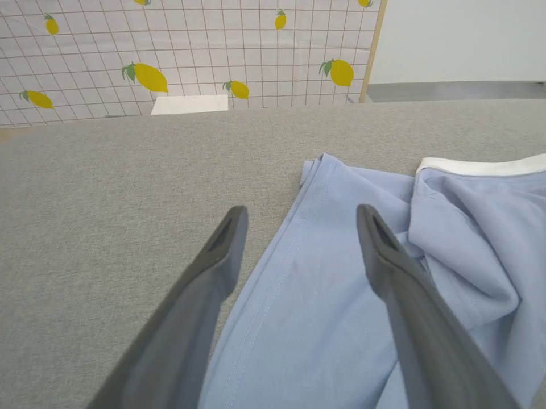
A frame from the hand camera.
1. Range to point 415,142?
34.8 cm
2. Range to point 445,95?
118.6 cm
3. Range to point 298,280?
22.2 cm
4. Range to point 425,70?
109.8 cm
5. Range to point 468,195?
23.3 cm
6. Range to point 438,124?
38.7 cm
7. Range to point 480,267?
19.0 cm
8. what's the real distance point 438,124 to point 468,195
20.1 cm
